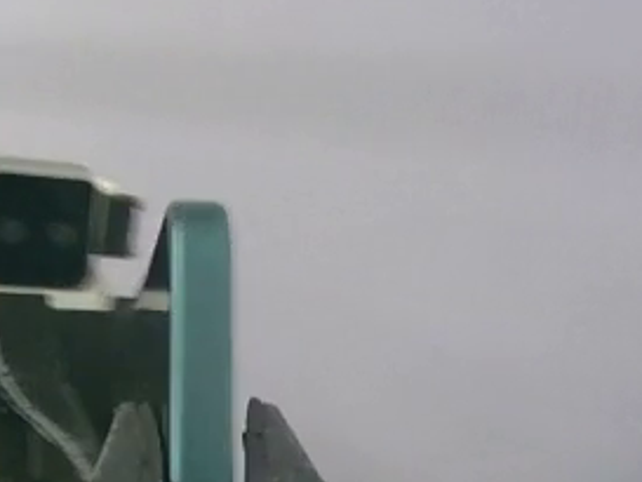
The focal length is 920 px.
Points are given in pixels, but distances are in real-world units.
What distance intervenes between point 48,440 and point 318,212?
1.576ft

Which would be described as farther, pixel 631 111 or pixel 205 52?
pixel 631 111

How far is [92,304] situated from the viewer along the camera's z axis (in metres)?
0.29

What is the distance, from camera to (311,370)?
2.379 ft

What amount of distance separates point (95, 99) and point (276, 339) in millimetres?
231

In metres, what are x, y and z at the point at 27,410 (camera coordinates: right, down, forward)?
(-0.080, 0.046, 0.241)

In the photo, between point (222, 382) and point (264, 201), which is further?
point (264, 201)

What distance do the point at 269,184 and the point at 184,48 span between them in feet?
0.40

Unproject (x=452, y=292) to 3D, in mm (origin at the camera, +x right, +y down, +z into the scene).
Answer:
(102, 42, 736)

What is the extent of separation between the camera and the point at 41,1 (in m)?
0.68

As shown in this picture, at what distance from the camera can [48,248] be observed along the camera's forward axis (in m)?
0.31

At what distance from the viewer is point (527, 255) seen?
74.2 cm

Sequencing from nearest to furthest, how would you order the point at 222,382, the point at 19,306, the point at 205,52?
the point at 222,382 < the point at 19,306 < the point at 205,52

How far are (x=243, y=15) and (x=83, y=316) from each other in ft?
1.51

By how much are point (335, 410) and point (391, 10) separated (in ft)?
1.02

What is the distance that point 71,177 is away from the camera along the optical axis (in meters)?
0.31

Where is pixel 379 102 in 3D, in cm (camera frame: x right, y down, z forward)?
(4.3, -10.5, 71.8)

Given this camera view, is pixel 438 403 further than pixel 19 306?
Yes

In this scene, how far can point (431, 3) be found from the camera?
71.8 centimetres

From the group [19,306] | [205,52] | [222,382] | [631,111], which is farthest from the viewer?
[631,111]

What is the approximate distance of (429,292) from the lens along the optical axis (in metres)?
0.73

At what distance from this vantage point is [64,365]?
258 mm

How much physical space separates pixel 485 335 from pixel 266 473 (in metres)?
0.65
